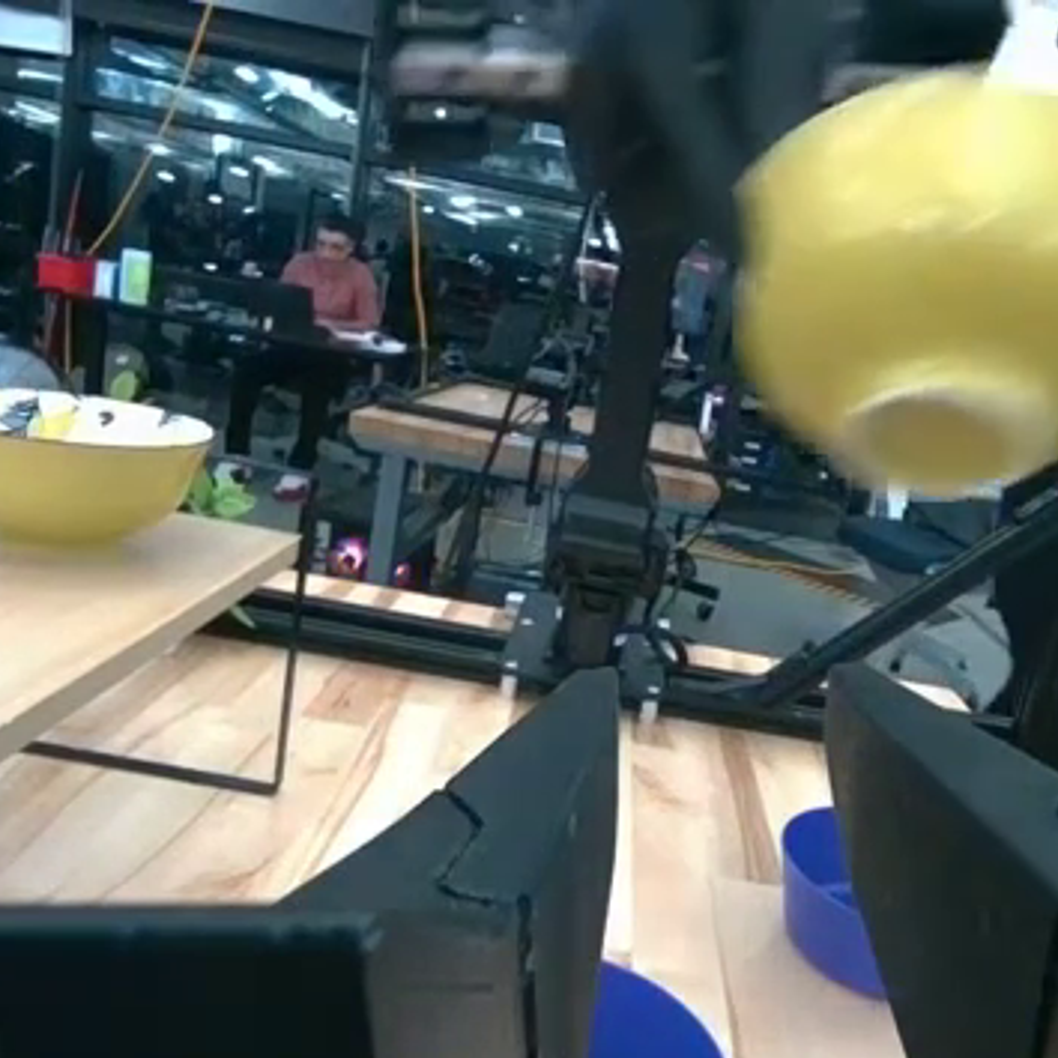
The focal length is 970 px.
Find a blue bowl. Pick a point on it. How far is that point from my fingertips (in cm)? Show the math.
Where the fingertips would meet: at (732, 717), depth ≈ 11.0 cm
Blue bowl: at (820, 901), depth ≈ 47.6 cm
Ahead = object depth − fingertip depth = 47.6 − 11.0 = 36.6 cm
Right of the fingertips ≈ 7.7 cm
Down from the fingertips ≈ 15.5 cm
Total distance = √(ahead² + right² + down²) = √(36.6² + 7.7² + 15.5²) = 40.5 cm
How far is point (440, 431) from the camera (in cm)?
229.0
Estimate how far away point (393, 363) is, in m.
3.618
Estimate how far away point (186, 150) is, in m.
3.927
